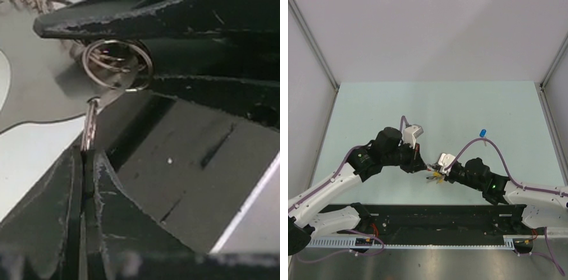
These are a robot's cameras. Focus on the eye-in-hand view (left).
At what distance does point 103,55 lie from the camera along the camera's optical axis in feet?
0.563

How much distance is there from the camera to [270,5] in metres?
0.144

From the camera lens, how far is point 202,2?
152mm

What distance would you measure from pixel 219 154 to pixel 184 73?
0.274 metres

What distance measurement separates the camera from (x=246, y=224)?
18.16 inches

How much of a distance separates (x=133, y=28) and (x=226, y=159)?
0.956 ft

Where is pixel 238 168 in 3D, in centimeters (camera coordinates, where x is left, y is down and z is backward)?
(-8.4, 2.4, -44.7)

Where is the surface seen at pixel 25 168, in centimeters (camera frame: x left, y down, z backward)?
(7.9, 1.9, -33.9)

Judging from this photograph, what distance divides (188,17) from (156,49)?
2.0 centimetres

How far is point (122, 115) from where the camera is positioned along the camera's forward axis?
38.4 centimetres

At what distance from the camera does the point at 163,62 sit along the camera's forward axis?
6.67 inches

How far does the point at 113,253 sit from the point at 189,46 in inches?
4.17

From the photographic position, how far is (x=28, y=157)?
34.0 cm

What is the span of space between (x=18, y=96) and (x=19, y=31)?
4.6 centimetres

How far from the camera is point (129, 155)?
0.385 m

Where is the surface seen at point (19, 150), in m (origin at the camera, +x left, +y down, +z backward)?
(0.082, 0.007, -0.335)

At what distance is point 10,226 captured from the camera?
90 mm

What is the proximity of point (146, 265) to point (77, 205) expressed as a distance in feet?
0.226
